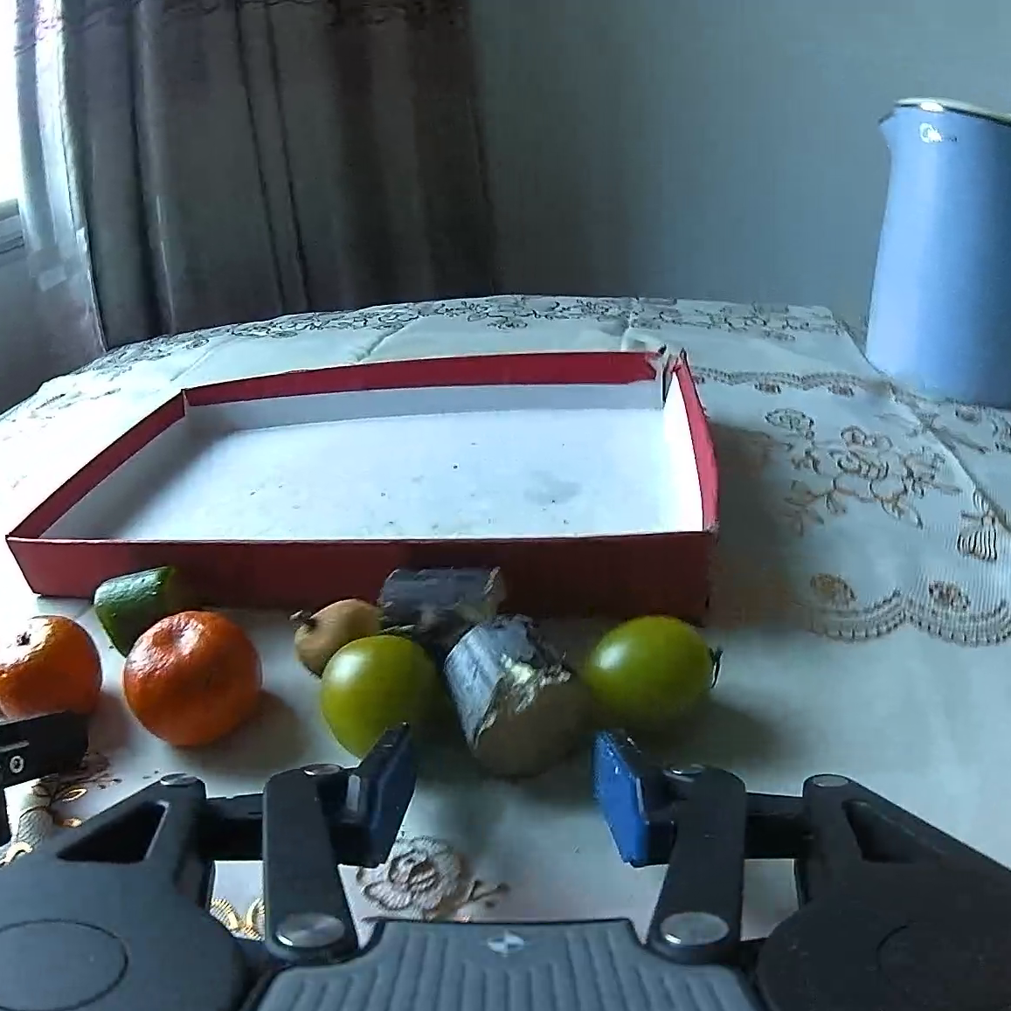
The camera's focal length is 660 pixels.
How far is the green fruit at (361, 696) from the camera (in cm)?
18.0
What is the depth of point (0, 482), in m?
0.394
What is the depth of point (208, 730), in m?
0.177
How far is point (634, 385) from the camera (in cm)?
35.2
